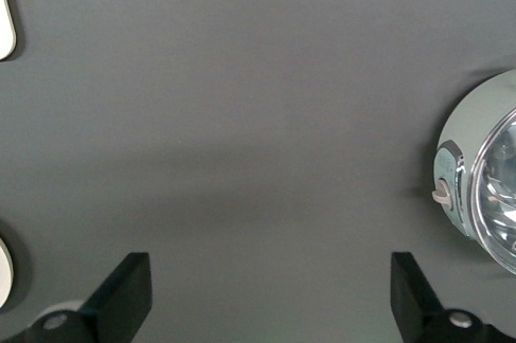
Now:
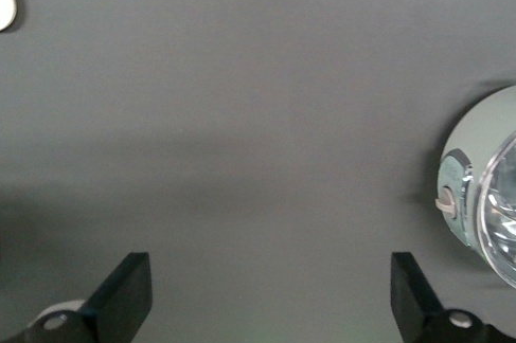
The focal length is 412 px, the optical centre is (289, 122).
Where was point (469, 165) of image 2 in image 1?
[461, 155]
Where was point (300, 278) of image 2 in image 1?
[307, 279]
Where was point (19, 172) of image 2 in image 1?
[30, 191]
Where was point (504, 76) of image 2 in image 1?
[494, 64]
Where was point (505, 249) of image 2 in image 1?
[504, 236]
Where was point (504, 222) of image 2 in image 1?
[505, 210]
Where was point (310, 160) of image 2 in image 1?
[307, 161]
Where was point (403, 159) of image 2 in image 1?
[399, 154]
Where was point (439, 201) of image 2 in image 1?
[435, 193]
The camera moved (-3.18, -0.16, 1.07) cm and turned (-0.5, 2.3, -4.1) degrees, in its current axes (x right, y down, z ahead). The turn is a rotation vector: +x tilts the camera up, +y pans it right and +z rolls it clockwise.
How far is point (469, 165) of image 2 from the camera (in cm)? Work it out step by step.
Match in image 1: (461, 155)
Lens distortion: small
With the camera's turn undone = (461, 155) rotated by (0.5, -2.3, 4.1) degrees = (439, 162)
Parallax in x = 439 - 469 = -30 px
Pixels from centre = 439 - 289 = 150 px
Depth = (focal length * move right - pixels from centre * move ahead) / parallax = (412 * (-3.18) - 150 * 1.07) / (-30) = (-1310.16 - 160.5) / (-30) = -1470.66 / (-30) = 49.0 cm
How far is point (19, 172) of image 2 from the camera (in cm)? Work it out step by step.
Match in image 1: (30, 191)
Lens distortion: small
With the camera's turn undone = (30, 191) rotated by (0.5, -2.3, 4.1) degrees = (2, 169)
Parallax in x = 2 - 19 = -17 px
Pixels from centre = 2 - 289 = -287 px
Depth = (focal length * move right - pixels from centre * move ahead) / parallax = (412 * (-3.18) - (-287) * 1.07) / (-17) = (-1310.16 - (-307.09)) / (-17) = -1003.07 / (-17) = 59.0 cm
